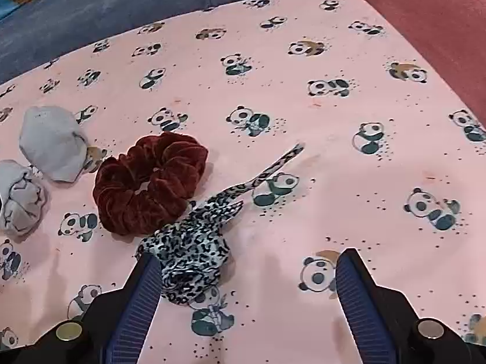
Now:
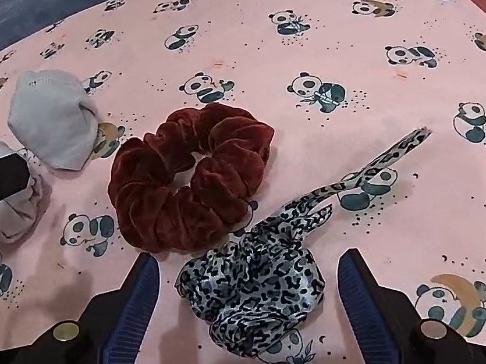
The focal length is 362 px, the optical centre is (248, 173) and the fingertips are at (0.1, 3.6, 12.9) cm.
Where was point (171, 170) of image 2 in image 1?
[137, 180]
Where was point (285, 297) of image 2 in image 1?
[201, 258]
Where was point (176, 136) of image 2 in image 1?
[141, 156]
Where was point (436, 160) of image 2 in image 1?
[332, 168]
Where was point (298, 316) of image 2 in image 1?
[209, 270]
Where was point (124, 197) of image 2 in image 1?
[103, 197]
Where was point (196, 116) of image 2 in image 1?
[155, 141]
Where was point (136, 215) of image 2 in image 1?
[110, 209]
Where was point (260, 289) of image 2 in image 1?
[186, 253]
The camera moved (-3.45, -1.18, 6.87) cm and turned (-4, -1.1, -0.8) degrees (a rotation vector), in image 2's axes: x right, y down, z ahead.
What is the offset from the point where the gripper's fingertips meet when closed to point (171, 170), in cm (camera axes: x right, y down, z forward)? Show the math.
Match in image 1: (137, 180)
Lens distortion: too large to triangulate
Depth: about 17.3 cm
Right of the camera = (x - centre x) * depth / focal length = (171 - 248) * 17.3 / 362 = -3.7 cm
Down from the camera = (y - centre y) * depth / focal length = (170 - 173) * 17.3 / 362 = -0.1 cm
Offset = (right, down, depth) - fingertips = (-3.7, -0.1, 17.3) - (0.1, 3.6, 12.9) = (-3.8, -3.7, 4.4) cm
Would closing now pinch that exact spot? no
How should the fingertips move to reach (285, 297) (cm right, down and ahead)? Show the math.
Match in image 1: (201, 258)
Lens distortion: small
Corrected for the turn = (201, 258) rotated by (4, 1.1, 0.8) degrees = (208, 231)
Shift in x = 208 - 285 = -77 px
Pixels from centre = 208 - 248 = -40 px
Depth = (focal length * move right - pixels from centre * move ahead) / shift = (362 * (-3.45) - (-40) * 6.87) / (-77) = (-1248.9 - (-274.8)) / (-77) = -974.1 / (-77) = 12.7 cm
Right of the camera: about 1.4 cm
Down from the camera: about 4.6 cm
Offset = (right, down, depth) - fingertips = (1.4, 4.6, 12.7) - (0.1, 3.6, 12.9) = (1.3, 1.0, -0.2) cm
Would closing now pinch that exact spot? yes
